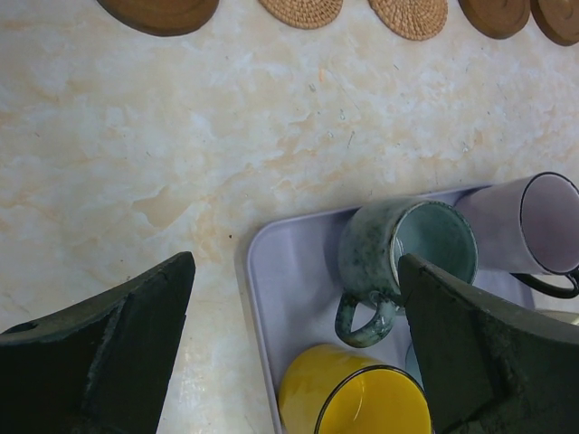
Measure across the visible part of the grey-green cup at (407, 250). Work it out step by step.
Actual size ≈ 10.7 cm
Opposite edges: (344, 291), (461, 216)
Size in pixels = √((461 − 344)² + (291 − 216)²) = 139 px
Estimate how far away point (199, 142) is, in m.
0.29
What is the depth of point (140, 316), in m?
0.10
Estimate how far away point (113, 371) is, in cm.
8.6
